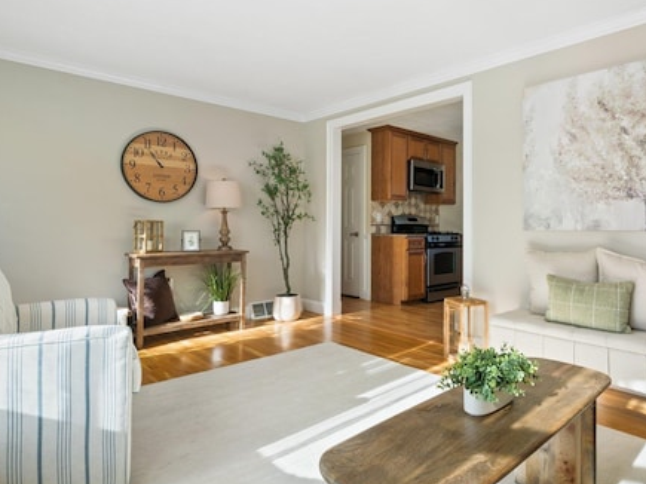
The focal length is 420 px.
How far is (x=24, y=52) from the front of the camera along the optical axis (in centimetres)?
363

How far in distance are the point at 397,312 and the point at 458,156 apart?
126 inches

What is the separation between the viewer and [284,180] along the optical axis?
195 inches

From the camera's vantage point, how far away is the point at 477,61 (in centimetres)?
338

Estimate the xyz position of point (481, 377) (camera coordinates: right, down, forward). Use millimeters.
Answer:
(519, 439, 1336)

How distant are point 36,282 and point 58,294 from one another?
0.19 meters

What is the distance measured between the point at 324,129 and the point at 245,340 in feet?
8.50

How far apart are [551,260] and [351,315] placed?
270 cm

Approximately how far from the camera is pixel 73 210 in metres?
3.98

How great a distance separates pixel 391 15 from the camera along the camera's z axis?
8.93ft

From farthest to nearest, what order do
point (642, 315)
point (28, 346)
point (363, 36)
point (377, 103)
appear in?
point (377, 103) > point (363, 36) > point (642, 315) > point (28, 346)

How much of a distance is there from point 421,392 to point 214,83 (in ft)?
11.3

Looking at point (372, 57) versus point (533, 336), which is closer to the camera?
point (533, 336)

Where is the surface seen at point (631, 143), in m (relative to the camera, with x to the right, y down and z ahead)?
(2.03, -0.65, 2.53)

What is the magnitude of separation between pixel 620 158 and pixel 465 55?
1.47 metres

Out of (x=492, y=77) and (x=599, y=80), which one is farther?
(x=492, y=77)

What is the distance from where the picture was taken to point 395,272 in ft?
18.5

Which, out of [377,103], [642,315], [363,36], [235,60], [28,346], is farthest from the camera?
[377,103]

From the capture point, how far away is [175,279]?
4.56 metres

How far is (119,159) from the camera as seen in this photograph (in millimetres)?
4167

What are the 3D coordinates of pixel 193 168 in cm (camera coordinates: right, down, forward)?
(-133, -78, 458)

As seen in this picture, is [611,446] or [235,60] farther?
[235,60]

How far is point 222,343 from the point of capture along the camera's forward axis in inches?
159
